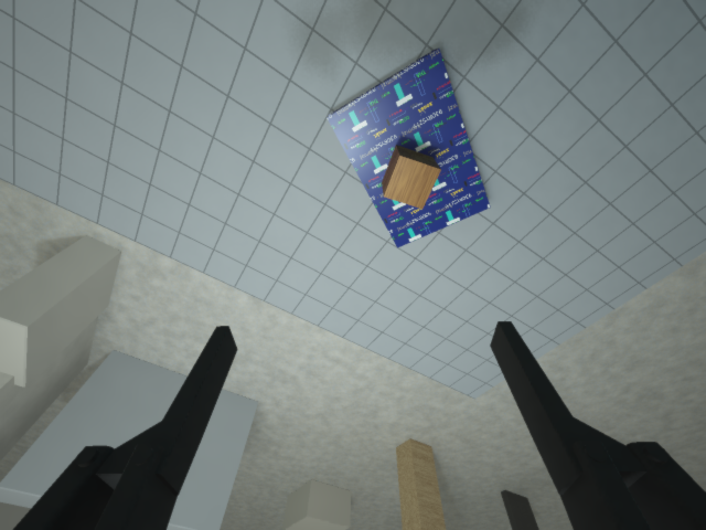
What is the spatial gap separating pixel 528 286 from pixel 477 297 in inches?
3.23

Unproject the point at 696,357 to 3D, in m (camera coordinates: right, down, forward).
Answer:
(1.649, 0.442, 1.466)

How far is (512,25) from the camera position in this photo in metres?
0.312

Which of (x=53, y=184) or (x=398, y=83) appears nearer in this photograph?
(x=398, y=83)

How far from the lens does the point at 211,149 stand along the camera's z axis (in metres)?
0.391

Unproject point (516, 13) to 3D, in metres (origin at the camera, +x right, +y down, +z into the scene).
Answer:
(0.164, -0.252, 0.306)

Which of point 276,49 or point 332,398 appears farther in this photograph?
point 332,398

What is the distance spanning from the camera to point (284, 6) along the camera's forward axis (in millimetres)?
308

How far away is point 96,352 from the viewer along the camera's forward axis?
1584 millimetres

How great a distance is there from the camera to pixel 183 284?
1.307m

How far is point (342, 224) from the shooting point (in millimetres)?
445

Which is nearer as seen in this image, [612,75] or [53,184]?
[612,75]

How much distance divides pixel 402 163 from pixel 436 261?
7.75 inches

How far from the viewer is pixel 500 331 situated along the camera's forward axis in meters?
0.117

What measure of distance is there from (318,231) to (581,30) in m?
0.370

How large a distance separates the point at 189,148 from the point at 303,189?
0.499ft

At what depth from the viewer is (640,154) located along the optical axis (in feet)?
1.240
